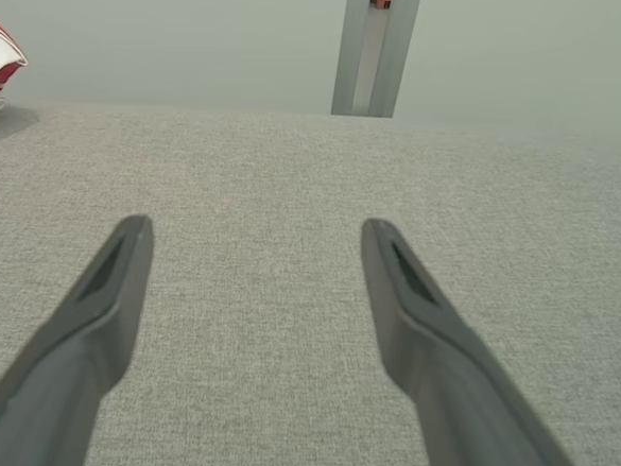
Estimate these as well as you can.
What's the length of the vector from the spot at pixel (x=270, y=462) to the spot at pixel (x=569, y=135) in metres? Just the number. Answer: 0.438
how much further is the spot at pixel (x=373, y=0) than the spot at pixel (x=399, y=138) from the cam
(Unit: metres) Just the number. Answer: 0.280
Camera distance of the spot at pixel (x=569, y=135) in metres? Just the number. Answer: 0.507
